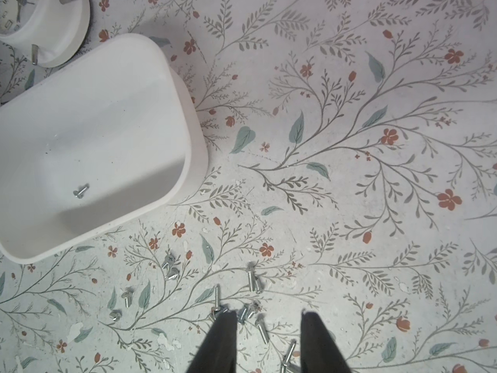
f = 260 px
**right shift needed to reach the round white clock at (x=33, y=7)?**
No

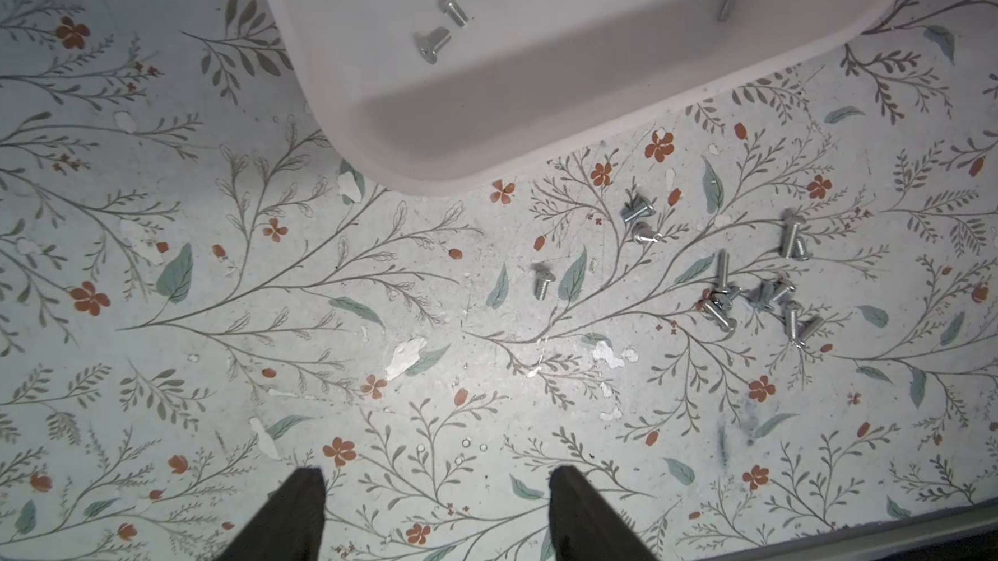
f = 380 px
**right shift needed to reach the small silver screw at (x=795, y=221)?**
Yes

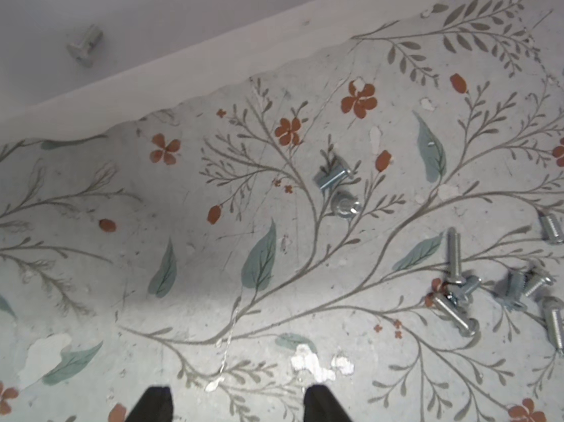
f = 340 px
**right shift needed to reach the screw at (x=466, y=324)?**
Yes

